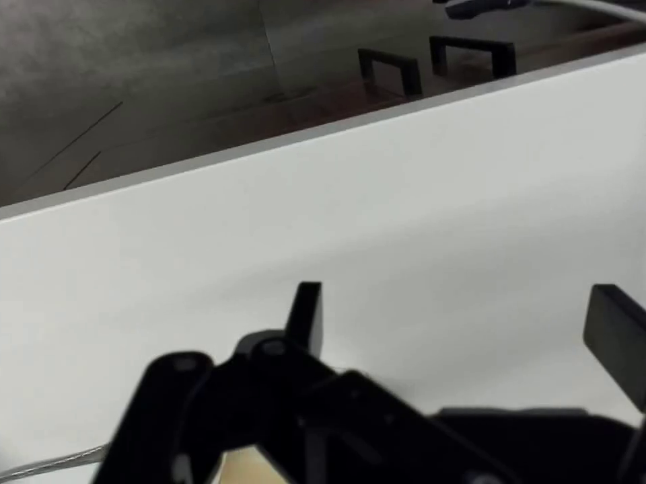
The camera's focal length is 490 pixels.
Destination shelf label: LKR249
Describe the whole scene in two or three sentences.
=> A plain white surface with a straight edge slants across the picture, with black gripper parts in front of it along the bottom. Beyond the edge is a darker grey area with two black, open rectangular frame-like shapes and part of a pale cable or rod with a dark end near the top right.
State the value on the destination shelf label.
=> LKR249
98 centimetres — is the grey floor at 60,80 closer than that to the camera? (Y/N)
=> N.
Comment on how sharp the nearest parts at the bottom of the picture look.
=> The dark parts at the bottom look somewhat blurry.
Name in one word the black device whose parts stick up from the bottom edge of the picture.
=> Gripper
